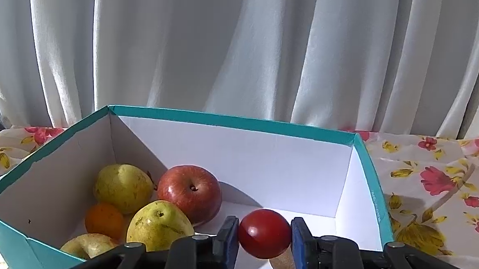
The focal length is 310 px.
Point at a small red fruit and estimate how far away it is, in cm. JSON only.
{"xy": [264, 233], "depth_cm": 12.8}
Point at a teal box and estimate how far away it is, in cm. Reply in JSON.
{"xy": [5, 228], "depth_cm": 14.0}
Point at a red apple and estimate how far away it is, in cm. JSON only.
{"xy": [190, 193], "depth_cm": 29.1}
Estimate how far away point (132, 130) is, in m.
0.334
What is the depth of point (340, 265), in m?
0.078
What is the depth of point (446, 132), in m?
0.570
